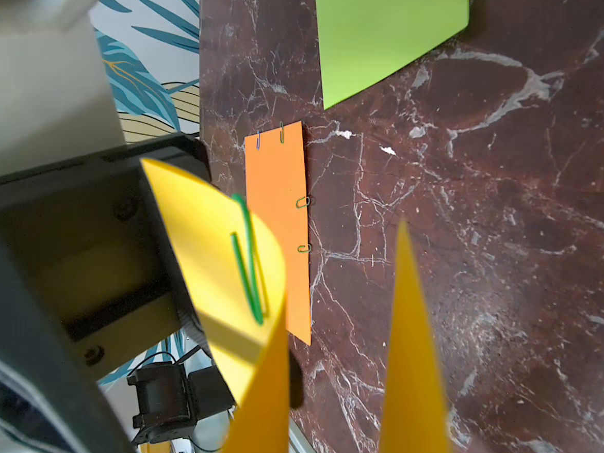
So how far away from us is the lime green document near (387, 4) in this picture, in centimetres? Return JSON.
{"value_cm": 23.4}

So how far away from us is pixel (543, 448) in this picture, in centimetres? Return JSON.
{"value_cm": 16.7}

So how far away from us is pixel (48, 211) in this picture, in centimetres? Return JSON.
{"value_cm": 10.4}

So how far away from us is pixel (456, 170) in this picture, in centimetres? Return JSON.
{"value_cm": 20.0}

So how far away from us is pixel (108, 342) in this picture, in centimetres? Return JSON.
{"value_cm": 12.8}

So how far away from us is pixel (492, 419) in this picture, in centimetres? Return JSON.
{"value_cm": 19.1}

